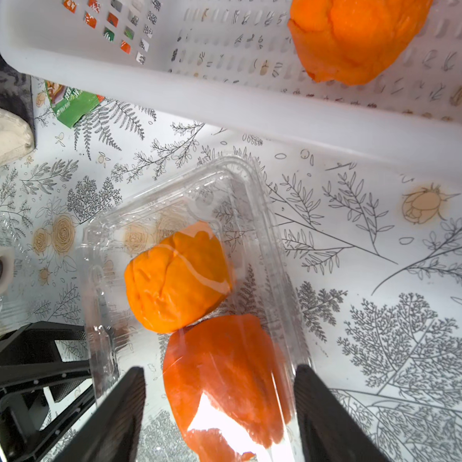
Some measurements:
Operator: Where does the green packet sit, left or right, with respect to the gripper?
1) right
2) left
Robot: 2
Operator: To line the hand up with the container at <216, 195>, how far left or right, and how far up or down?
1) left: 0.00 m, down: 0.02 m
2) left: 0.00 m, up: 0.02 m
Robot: 2
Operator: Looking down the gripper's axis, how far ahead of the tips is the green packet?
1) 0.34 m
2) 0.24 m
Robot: 2
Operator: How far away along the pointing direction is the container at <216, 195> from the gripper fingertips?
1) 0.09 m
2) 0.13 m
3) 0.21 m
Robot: 2
